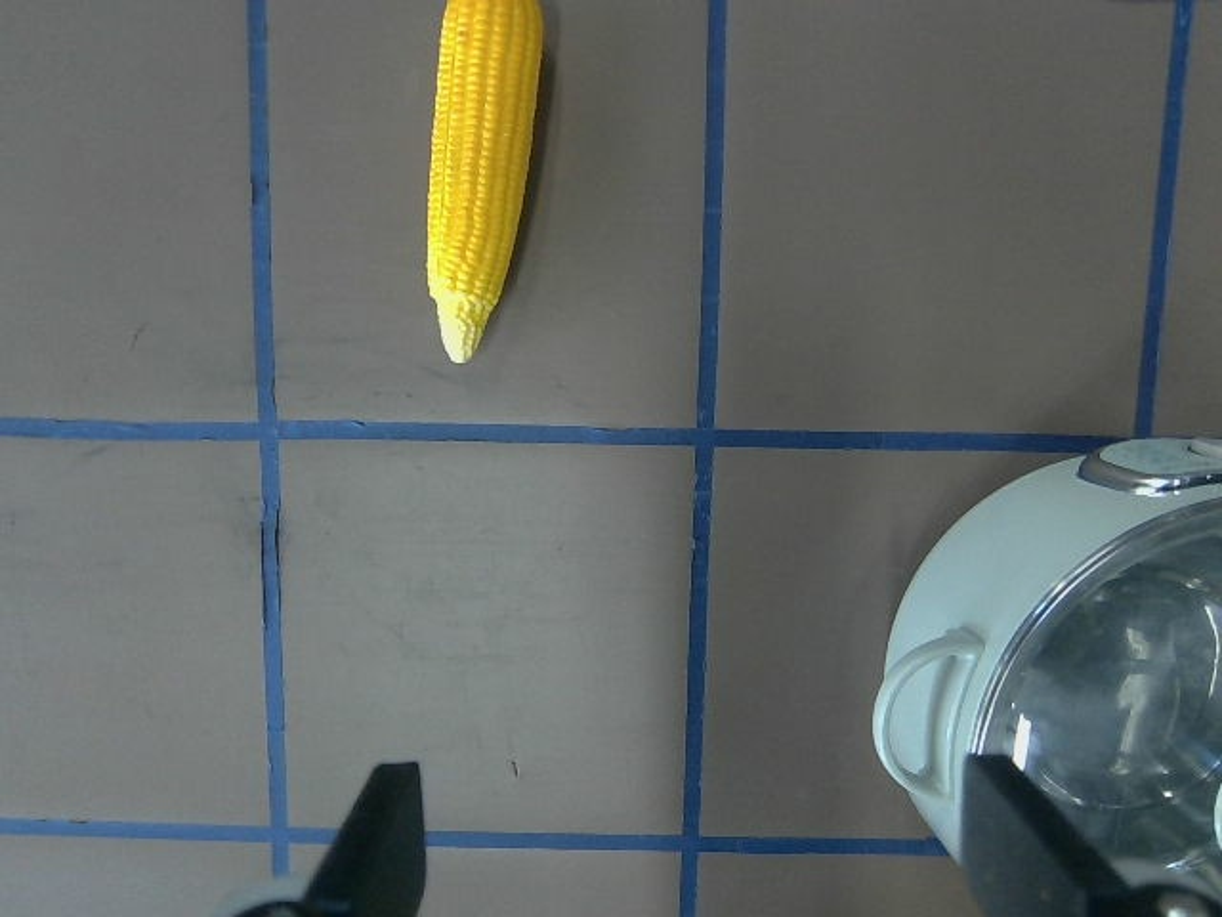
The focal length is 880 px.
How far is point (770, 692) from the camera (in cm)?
49.9
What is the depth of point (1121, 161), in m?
0.463
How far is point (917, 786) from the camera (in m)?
0.391
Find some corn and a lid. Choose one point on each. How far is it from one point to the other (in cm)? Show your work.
Corn: at (489, 56), depth ≈ 41.9 cm
Lid: at (1104, 692), depth ≈ 44.9 cm
Offset across the image ≈ 43.7 cm
Depth offset = 44.9 - 41.9 = 3.0 cm
Total distance = sqrt(offset across the image^2 + depth offset^2) = sqrt(43.7^2 + 3.0^2) = 43.8 cm
